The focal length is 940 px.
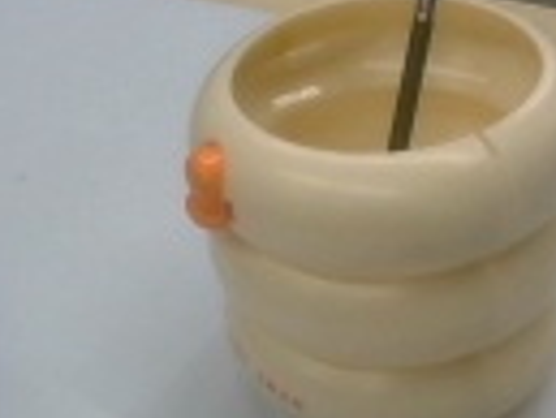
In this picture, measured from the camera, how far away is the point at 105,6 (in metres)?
0.515

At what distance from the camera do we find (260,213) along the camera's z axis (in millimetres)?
221

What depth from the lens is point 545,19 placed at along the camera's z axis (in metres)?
0.497

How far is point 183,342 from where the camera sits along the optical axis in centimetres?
30.9

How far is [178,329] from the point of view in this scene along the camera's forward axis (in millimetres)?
314

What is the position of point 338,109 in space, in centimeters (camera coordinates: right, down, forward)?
(1.8, -3.0, 29.1)

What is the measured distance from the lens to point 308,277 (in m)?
0.230

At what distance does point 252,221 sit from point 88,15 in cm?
31.8

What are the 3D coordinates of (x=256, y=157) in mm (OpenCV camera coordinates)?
(-5, -12, 219)

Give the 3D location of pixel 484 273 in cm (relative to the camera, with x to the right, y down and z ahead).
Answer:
(4.9, 1.6, 22.5)

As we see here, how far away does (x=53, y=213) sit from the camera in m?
0.373

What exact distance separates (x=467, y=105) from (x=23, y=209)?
18.8 centimetres

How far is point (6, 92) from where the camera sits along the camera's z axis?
1.482ft

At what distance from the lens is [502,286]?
230 mm
